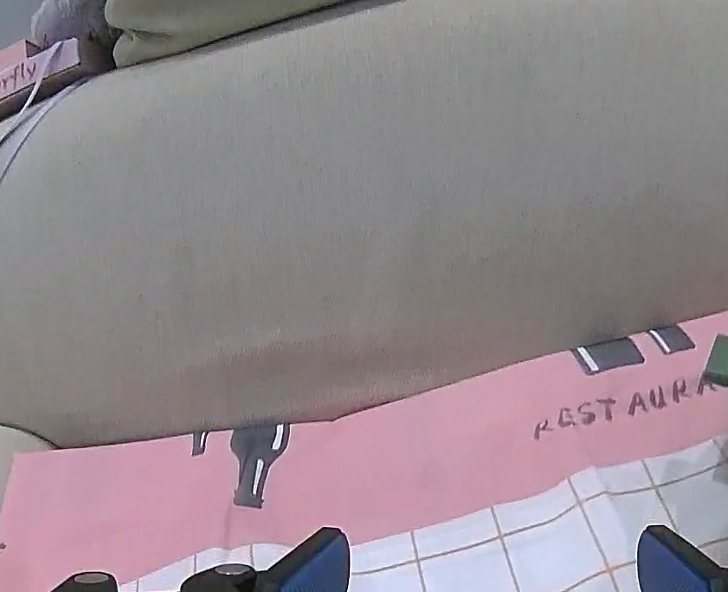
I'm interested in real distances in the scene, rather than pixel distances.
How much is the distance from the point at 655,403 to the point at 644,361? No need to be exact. 0.04 m
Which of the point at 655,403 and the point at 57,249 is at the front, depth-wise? the point at 655,403
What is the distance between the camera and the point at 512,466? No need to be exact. 0.37 m
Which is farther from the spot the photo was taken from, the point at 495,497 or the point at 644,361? the point at 644,361
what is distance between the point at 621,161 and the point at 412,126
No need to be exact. 0.15 m
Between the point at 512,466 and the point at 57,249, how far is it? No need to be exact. 0.38 m
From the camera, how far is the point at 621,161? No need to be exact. 0.43 m
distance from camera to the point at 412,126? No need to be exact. 0.44 m
